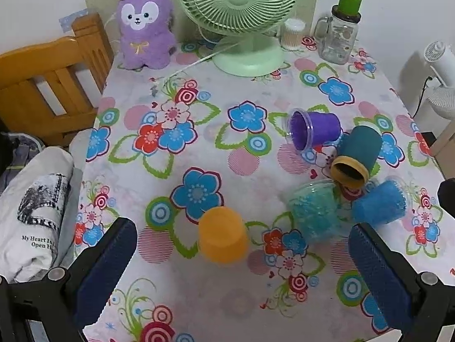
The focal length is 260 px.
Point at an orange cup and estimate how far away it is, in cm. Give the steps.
Location: (223, 234)
Edge pixels: (199, 235), (247, 234)
Apparent span = √((247 - 199)² + (235 - 234)²) = 48 px
True span ≈ 5.8 cm
Distance from the camera = focal length × true span / apparent span = 260 × 5.8 / 48 = 31.4 cm
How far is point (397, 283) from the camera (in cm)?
6.4
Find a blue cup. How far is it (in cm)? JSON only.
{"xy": [380, 202], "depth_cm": 33.4}
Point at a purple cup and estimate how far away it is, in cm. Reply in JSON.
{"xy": [313, 129], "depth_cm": 39.6}
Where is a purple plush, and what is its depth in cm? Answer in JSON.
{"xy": [145, 23], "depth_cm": 49.2}
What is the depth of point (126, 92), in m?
0.53
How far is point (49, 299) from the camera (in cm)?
5.1
